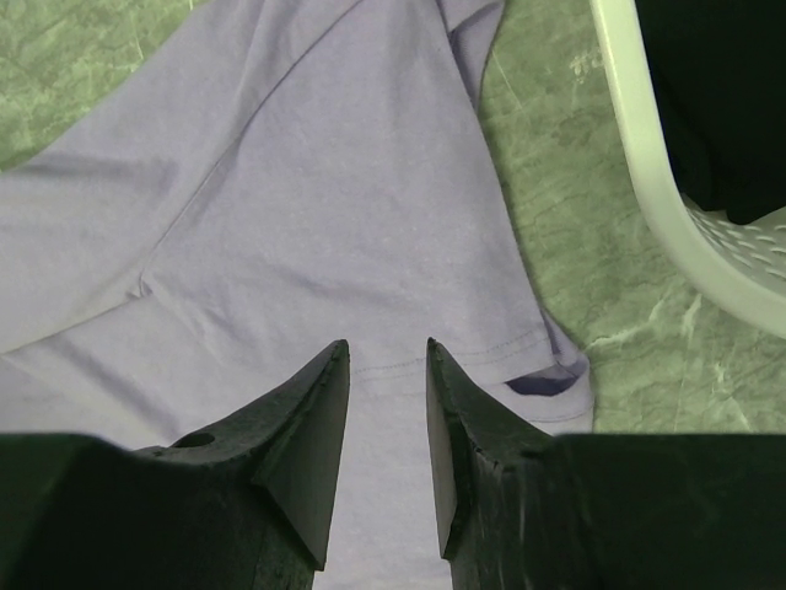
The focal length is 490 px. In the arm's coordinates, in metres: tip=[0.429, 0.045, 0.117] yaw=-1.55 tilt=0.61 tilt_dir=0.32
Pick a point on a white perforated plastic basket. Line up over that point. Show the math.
White perforated plastic basket: pixel (735, 263)
Going straight down, the gripper lands at: (436, 271)
Gap right in the image ≈ 0.103 m
Gap up in the image ≈ 0.027 m
Image right, in the arm's axes = (cos(yaw), sin(yaw)) = (cos(-1.55), sin(-1.55)) = (0.021, -1.000)
Image up, in the arm's axes = (-sin(yaw), cos(yaw)) = (1.000, 0.021)
Move = gap right · image right + gap up · image up = 0.103 · (0.021, -1.000) + 0.027 · (1.000, 0.021) = (0.029, -0.102) m
Goal = tip + move = (0.429, 0.045) + (0.029, -0.102) = (0.458, -0.057) m
Length of the move = √(0.029² + (-0.102)²) = 0.106 m
Already lined up (within 0.02 m)? 0.106 ≥ 0.02, so no
